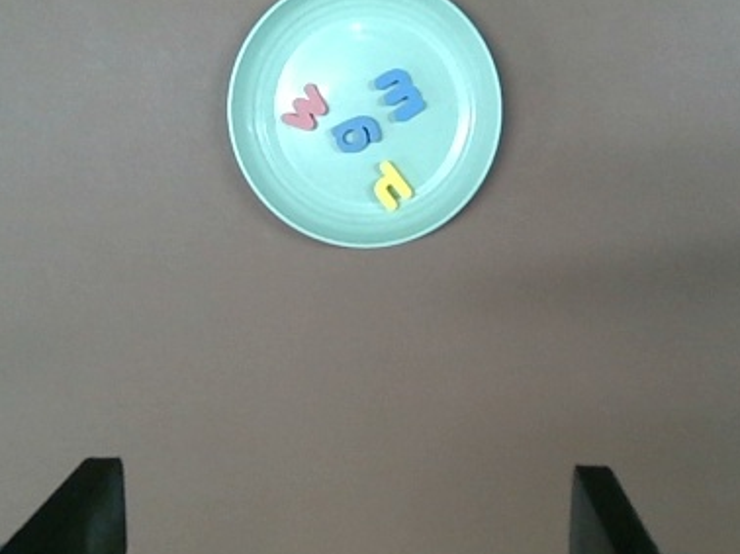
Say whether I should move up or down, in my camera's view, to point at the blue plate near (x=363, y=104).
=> Up.
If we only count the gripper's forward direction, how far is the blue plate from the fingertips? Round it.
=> 42 cm.
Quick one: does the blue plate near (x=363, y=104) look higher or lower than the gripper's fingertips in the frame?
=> Higher.
